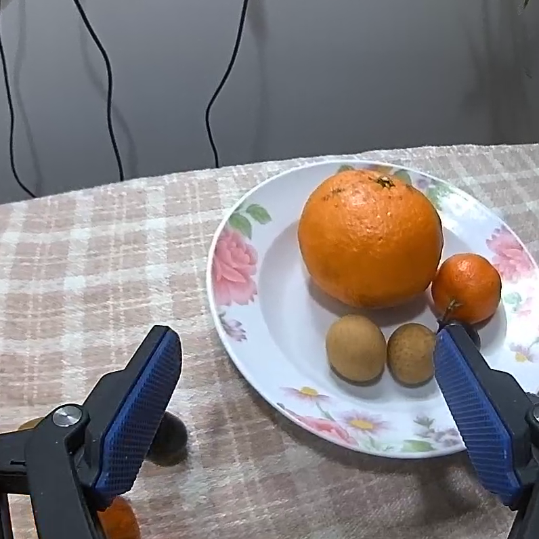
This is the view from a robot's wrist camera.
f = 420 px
<question>When carrying the small brown round fruit at [355, 340] past obstacles, does the arm need more clearance than with the orange at [370, 233]?</question>
<answer>no</answer>
<question>A caption banner slides in from one edge of the photo. From which edge, bottom or top, must it come to cover the small brown round fruit at [355, 340] before the orange at [370, 233]?</question>
<answer>bottom</answer>
